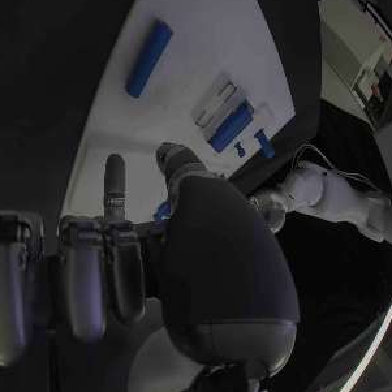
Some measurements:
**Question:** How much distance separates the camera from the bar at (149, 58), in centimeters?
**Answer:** Estimated at 10.5 cm.

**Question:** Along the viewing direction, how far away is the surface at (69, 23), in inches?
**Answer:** Close to 2.7 in.

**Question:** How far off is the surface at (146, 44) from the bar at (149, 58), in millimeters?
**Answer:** Best guess: 8 mm.

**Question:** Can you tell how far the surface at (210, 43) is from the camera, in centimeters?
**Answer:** It's 13.7 cm away.

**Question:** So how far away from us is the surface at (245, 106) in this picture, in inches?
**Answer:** The surface at (245, 106) sits about 7.9 in away.

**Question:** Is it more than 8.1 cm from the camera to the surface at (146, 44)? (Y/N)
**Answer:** Y.

